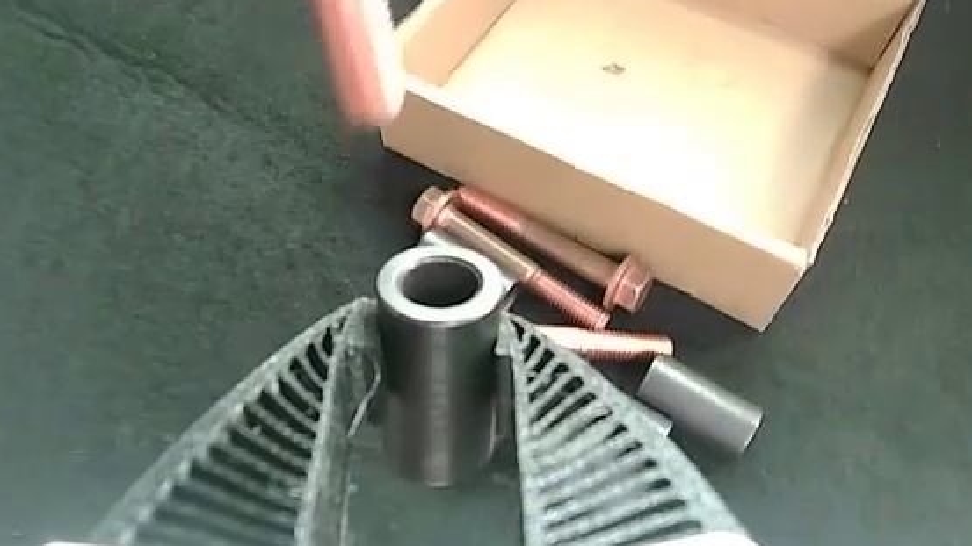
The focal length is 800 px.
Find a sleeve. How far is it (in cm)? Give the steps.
Pixel: (700, 404)
Edge pixels: (685, 431), (712, 382)
Size in pixels = √((712 − 685)² + (431 − 382)²) = 56 px
Actual size ≈ 1.6 cm
Distance = focal length × actual size ÷ size in pixels = 800 × 1.6 ÷ 56 = 22.9 cm
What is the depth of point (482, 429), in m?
0.129
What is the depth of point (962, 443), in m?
0.238
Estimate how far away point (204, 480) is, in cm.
9.0
